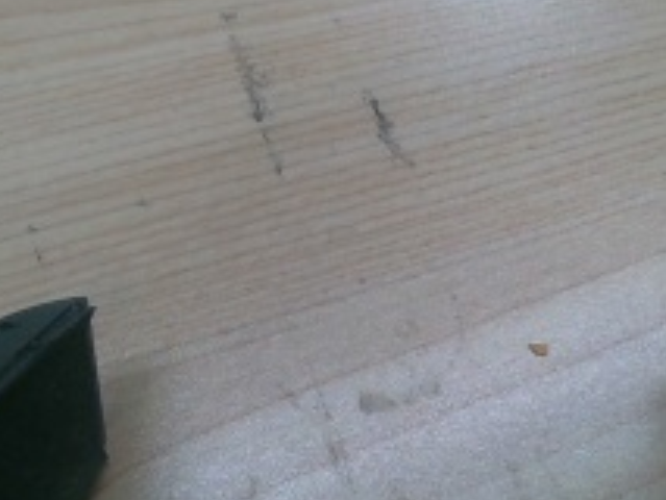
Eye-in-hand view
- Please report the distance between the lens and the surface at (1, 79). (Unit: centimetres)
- The depth of the surface at (1, 79) is 13.4 centimetres.
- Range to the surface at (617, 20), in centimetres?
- In camera coordinates, the surface at (617, 20) has a depth of 13.9 centimetres.
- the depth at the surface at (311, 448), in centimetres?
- The camera sees the surface at (311, 448) at a depth of 9.7 centimetres.
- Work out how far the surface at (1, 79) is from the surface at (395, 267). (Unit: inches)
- The real-world distance between the surface at (1, 79) and the surface at (395, 267) is approximately 3.4 inches.
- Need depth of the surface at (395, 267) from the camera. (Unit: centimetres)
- Seen from the camera, the surface at (395, 267) lies at a depth of 11.2 centimetres.
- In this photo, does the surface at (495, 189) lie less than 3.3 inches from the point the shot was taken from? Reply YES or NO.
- NO
